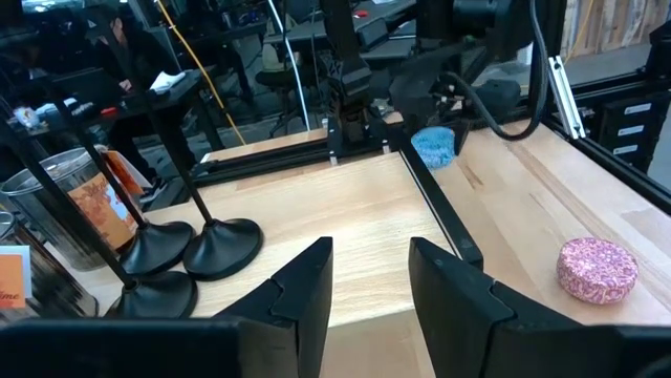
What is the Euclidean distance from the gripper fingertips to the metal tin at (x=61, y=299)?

Around 245mm.

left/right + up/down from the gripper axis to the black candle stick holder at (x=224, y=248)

103mm left and 80mm down.

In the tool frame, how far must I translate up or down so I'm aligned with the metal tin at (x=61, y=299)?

94mm down.

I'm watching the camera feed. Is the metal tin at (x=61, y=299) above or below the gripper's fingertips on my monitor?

Below.

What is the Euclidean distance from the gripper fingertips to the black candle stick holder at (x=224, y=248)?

Around 195mm.

